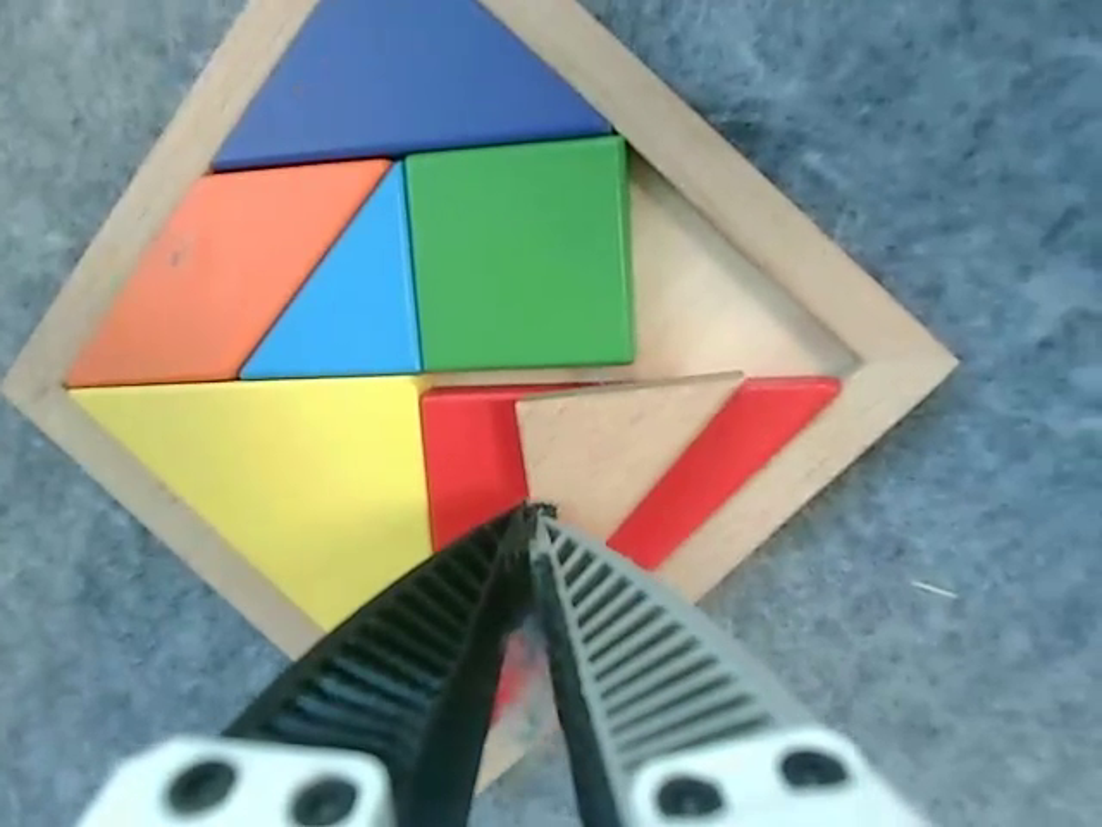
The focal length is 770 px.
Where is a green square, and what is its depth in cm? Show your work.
Position in the image: (519, 228)
Edges: (515, 146), (525, 366)
Size in the image = sqrt((525 - 515)^2 + (366 - 146)^2) = 220 px
Physical size ≈ 3.4 cm
Distance = focal length * physical size / size in the image = 770 * 3.4 / 220 = 11.9 cm
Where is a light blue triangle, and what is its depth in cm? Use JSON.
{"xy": [350, 323], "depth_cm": 13.2}
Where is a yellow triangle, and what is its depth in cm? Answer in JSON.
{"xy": [303, 469], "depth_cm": 14.1}
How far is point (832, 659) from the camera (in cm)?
13.8
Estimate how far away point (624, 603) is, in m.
0.102
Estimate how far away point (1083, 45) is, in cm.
11.0
